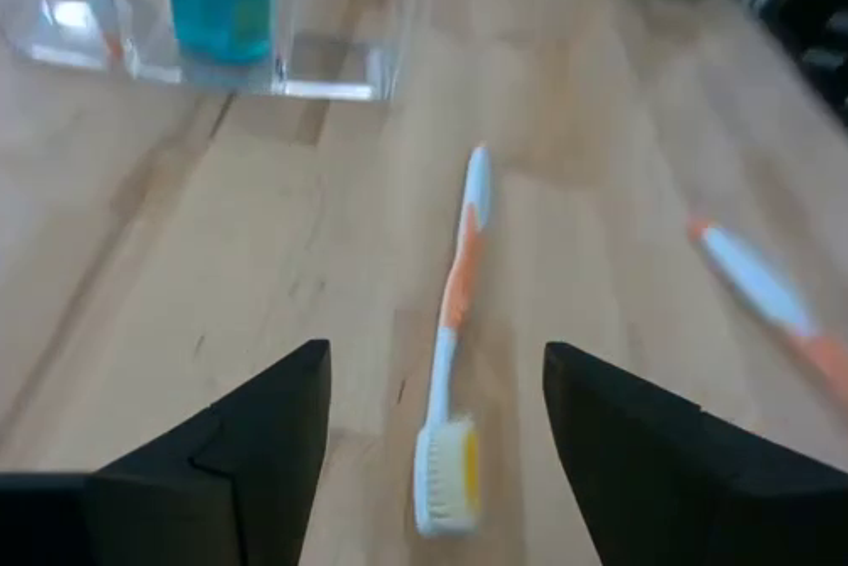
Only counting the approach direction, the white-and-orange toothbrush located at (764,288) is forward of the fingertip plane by 5in.
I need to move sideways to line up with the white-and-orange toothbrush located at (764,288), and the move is 6in right.
